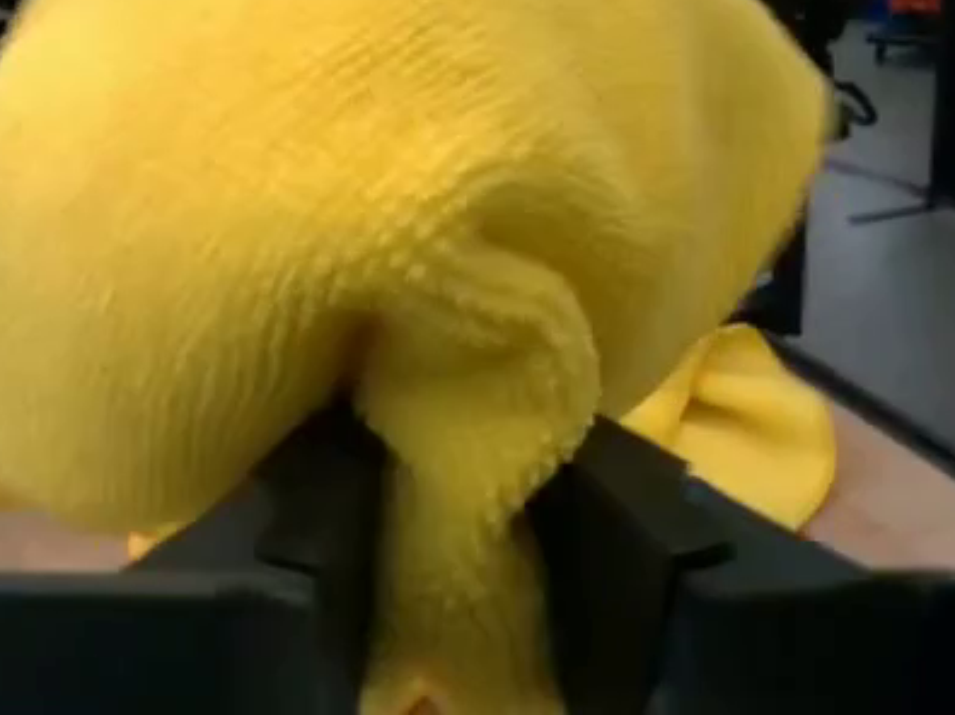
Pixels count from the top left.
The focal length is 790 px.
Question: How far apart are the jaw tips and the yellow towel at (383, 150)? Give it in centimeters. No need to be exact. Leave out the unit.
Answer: 5

